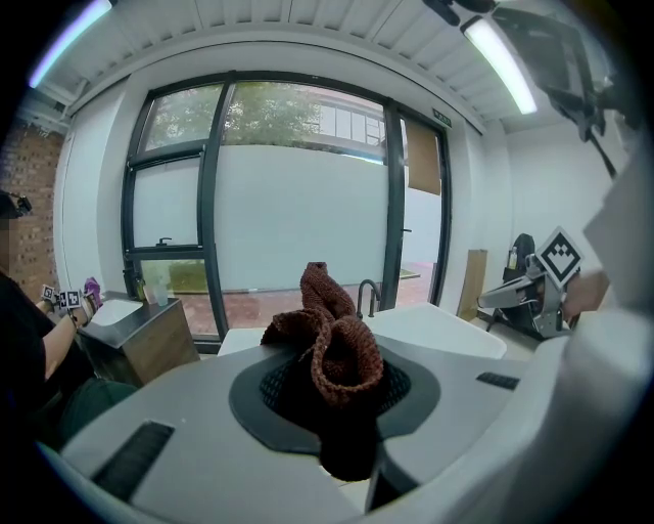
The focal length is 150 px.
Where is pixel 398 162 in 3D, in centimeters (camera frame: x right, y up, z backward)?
(69.6, 99.4, -131.7)

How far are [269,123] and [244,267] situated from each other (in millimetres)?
1233

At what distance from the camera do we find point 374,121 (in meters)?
1.218

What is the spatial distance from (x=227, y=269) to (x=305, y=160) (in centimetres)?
110.5

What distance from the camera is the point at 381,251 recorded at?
4.920 feet

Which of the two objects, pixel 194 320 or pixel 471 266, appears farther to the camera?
pixel 471 266

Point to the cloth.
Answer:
(332, 337)

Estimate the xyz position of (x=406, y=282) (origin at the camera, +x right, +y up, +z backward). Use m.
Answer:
(0.935, -0.262, -1.737)

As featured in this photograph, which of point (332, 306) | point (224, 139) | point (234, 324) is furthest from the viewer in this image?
point (234, 324)

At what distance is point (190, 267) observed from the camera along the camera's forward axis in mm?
1035

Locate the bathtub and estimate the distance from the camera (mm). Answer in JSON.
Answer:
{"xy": [438, 329], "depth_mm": 802}

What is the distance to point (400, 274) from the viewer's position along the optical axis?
166.3cm

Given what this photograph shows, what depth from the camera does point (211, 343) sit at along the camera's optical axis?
1.089 m

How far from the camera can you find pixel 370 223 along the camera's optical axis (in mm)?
1406

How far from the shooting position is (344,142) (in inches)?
46.88

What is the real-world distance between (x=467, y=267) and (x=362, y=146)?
5.864ft

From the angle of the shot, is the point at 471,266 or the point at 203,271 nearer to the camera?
the point at 203,271

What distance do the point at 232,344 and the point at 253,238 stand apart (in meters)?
0.784

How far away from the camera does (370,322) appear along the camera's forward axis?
926mm
